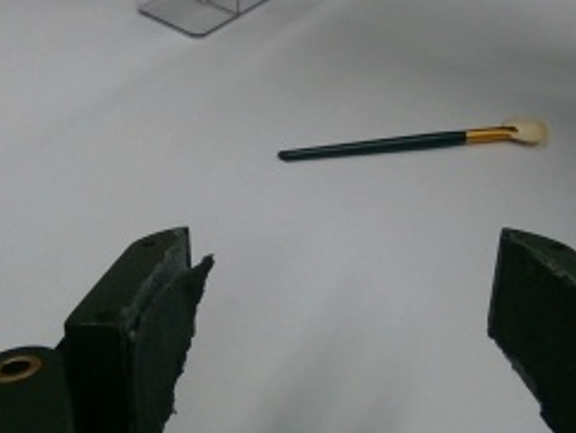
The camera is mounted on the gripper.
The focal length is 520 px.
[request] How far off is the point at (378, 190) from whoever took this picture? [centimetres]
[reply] 26.8 cm.
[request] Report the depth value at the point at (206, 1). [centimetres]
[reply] 36.7 cm.
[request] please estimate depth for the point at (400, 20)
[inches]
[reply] 15.4 in.
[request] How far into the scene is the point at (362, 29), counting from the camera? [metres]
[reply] 0.376 m.
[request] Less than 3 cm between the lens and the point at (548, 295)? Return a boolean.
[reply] False
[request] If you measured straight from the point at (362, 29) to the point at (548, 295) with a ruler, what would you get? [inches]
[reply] 12.9 in.
